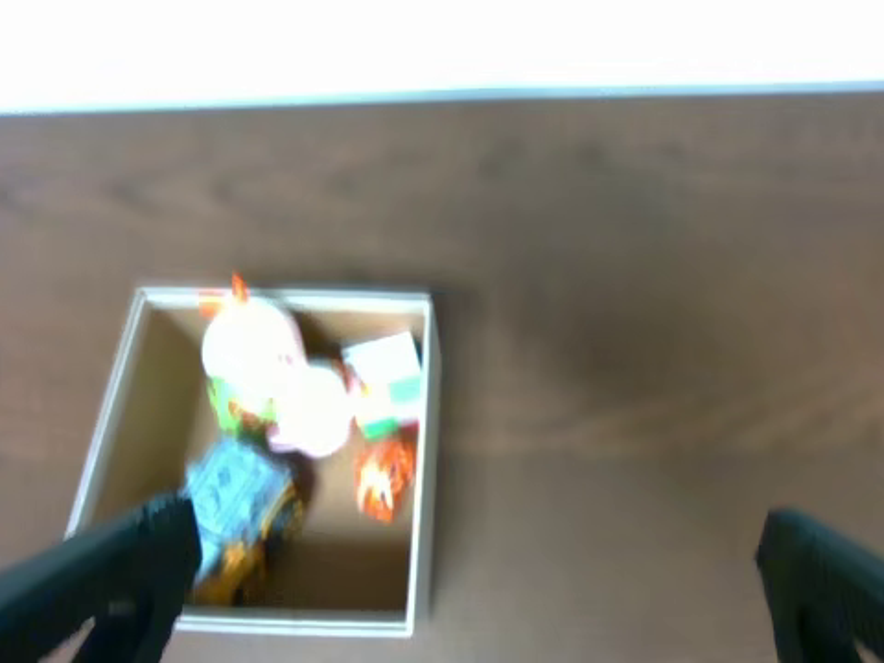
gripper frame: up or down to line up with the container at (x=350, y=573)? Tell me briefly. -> The gripper should go down.
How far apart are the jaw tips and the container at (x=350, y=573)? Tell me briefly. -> Around 334 millimeters to the container.
